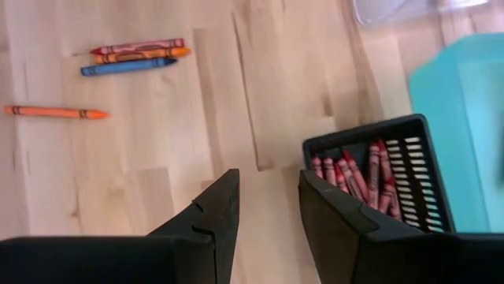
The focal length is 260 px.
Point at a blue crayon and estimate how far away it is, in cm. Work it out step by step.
Location: (146, 64)
Endpoints: (81, 72), (176, 61)
Size in pixels = sqrt((176 - 81)**2 + (72 - 61)**2) = 96 px
Actual size ~ 9.1 cm
Depth = focal length * actual size / size in pixels = 260 * 9.1 / 96 = 24.6 cm
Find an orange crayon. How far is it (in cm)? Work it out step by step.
Location: (172, 52)
Endpoints: (95, 60), (189, 51)
Size in pixels = sqrt((189 - 95)**2 + (60 - 51)**2) = 94 px
Actual size ~ 9.1 cm
Depth = focal length * actual size / size in pixels = 260 * 9.1 / 94 = 25.2 cm
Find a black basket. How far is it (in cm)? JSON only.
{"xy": [403, 131], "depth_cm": 23.5}
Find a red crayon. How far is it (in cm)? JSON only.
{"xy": [359, 178], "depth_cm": 25.3}
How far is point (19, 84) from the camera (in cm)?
24.6
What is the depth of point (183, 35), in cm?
26.2
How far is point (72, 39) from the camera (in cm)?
25.3
